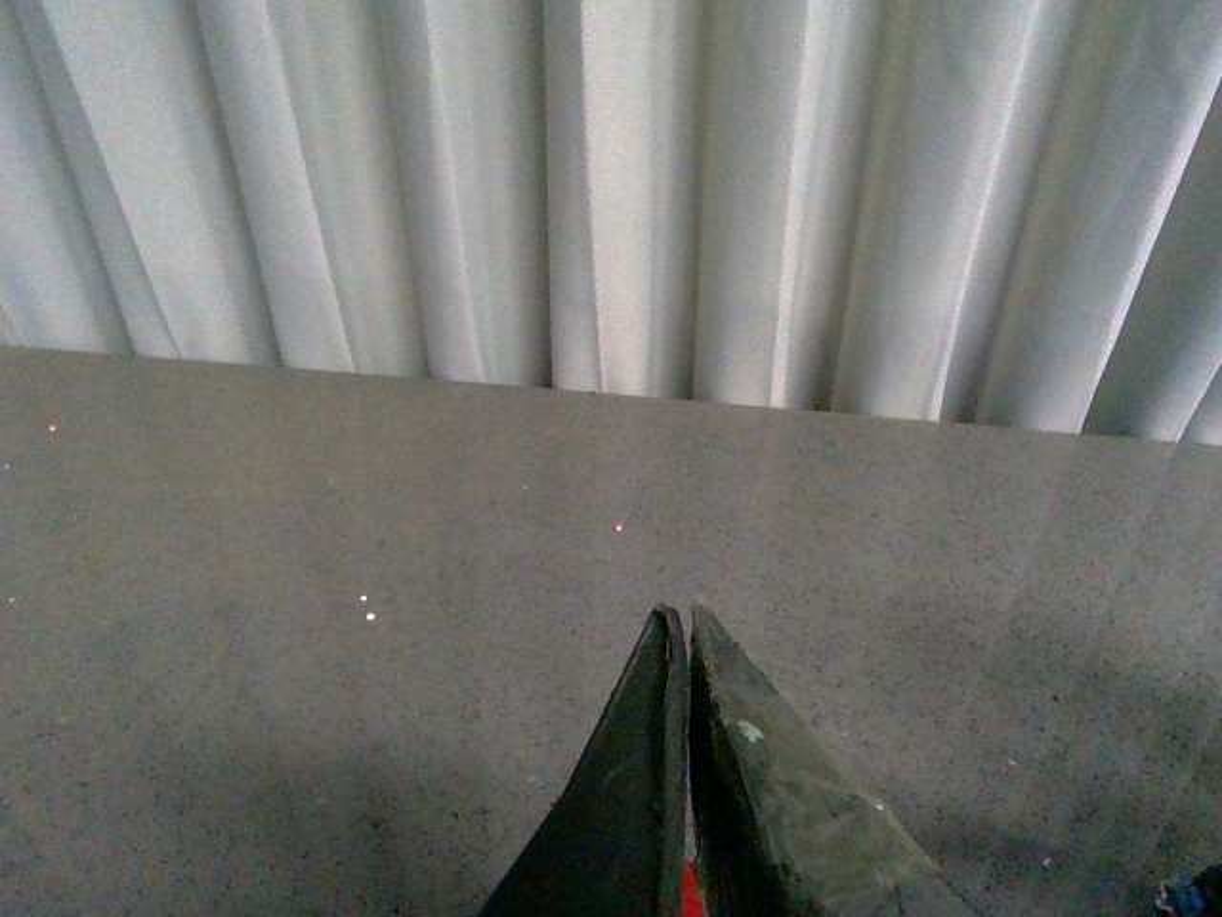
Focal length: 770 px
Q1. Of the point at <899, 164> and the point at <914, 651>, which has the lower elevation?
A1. The point at <914, 651>.

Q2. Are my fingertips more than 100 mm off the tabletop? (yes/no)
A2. Yes.

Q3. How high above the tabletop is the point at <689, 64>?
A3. 285 mm.

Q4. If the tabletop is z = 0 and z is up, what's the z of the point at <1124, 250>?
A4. 170 mm.

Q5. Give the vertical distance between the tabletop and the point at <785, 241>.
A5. 161 mm.

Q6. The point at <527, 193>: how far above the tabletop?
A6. 187 mm.

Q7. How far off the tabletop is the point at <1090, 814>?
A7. 0 mm.

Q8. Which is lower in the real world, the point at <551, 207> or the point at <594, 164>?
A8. The point at <551, 207>.

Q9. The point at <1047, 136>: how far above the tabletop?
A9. 243 mm.

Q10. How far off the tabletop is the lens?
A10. 313 mm.

